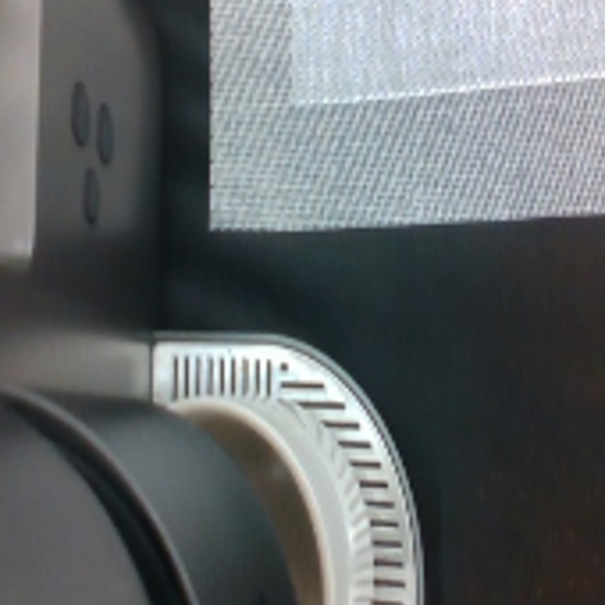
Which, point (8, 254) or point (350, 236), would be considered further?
point (350, 236)

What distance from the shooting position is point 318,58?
1.414 feet

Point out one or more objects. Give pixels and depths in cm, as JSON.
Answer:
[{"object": "white drip-tray grille", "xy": [357, 521], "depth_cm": 37.6}]

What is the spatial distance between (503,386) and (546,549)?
5.2 centimetres

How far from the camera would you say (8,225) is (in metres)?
0.31

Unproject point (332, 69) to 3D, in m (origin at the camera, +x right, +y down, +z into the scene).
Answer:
(0.015, -0.076, 0.429)

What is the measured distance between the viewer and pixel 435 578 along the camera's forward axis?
0.40 meters

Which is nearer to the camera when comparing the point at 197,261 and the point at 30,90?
the point at 30,90

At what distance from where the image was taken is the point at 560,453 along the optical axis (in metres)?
0.39

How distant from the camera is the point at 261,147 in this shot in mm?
432

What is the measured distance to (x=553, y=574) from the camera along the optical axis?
390 mm

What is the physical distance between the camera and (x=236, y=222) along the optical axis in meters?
0.43

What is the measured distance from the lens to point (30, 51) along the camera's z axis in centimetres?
31.0

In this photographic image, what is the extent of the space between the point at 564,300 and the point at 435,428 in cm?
7.0

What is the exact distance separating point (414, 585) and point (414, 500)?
3.3cm

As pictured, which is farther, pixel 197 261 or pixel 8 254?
pixel 197 261

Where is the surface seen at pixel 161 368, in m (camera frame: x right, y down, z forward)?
(-0.066, 0.021, 0.412)

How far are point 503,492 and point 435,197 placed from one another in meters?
0.10
